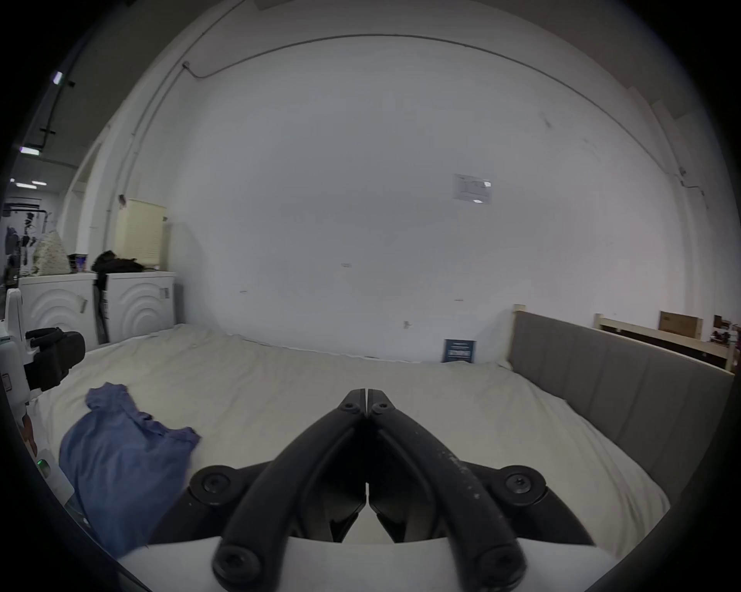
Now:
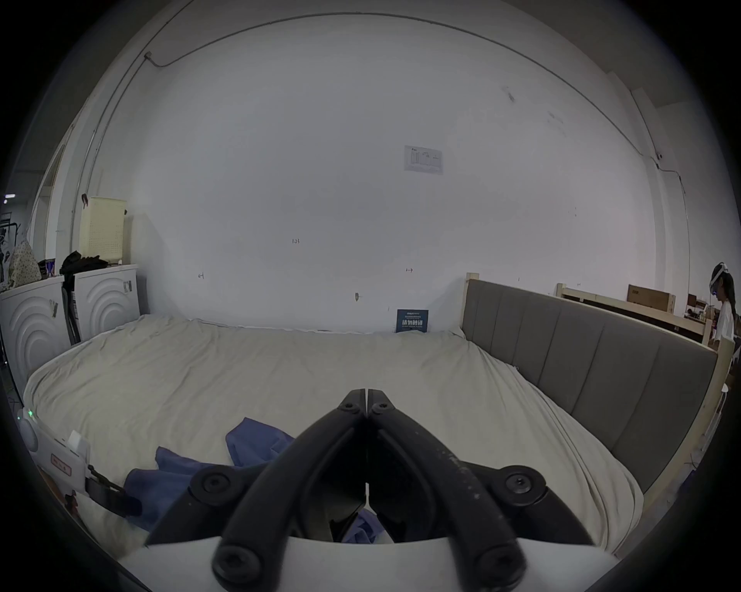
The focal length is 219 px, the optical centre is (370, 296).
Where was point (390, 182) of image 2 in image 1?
[442, 211]
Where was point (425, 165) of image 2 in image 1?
[475, 194]
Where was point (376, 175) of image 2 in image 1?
[428, 203]
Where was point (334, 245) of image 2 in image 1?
[386, 271]
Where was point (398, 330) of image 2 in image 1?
[445, 360]
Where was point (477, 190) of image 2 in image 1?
[524, 220]
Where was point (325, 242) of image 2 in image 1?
[377, 268]
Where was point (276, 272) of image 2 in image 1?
[325, 295]
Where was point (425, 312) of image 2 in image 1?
[472, 343]
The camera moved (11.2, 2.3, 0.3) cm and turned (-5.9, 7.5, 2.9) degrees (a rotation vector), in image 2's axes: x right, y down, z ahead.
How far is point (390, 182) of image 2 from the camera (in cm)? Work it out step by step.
In image 1: (442, 211)
Lens distortion: too large to triangulate
Depth by eye ≈ 107.0 cm
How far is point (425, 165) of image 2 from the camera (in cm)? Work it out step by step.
In image 1: (475, 194)
Lens distortion: too large to triangulate
Depth by eye ≈ 106.1 cm
